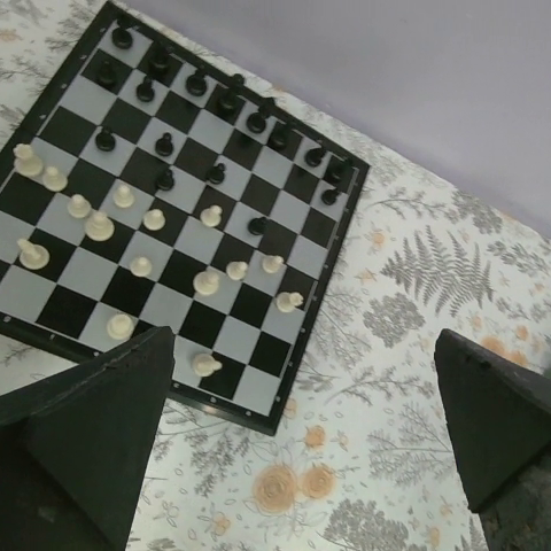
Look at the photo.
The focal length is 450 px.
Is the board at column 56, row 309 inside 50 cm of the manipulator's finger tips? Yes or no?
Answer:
yes
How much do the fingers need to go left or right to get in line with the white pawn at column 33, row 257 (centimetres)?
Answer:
left: 18.9 cm
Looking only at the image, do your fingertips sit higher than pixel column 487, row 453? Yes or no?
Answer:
yes
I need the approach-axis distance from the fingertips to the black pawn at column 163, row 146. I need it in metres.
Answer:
about 0.242 m
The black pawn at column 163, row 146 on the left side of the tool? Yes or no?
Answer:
yes
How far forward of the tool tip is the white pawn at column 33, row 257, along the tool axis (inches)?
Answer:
about 5.1 in
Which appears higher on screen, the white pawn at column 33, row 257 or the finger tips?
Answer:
the white pawn at column 33, row 257
